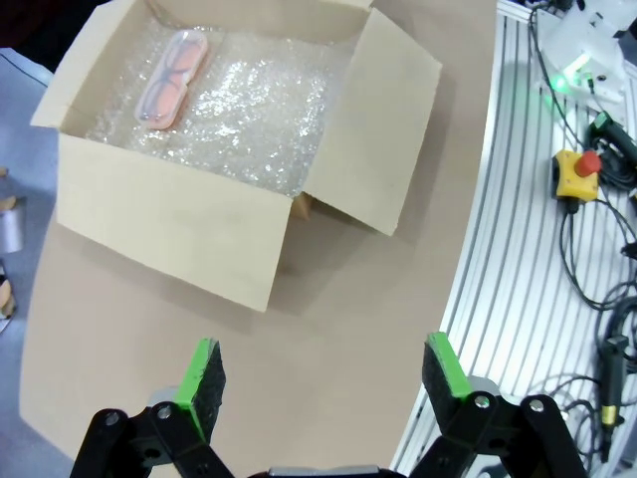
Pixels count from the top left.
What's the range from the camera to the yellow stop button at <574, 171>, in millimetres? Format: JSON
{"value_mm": 493}
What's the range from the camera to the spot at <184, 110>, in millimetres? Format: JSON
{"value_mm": 459}
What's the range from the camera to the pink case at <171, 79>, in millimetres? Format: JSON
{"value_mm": 446}
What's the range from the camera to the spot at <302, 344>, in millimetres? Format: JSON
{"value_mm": 411}
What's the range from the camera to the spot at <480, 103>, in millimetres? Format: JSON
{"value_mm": 433}
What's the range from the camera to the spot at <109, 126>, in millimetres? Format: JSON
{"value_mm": 462}
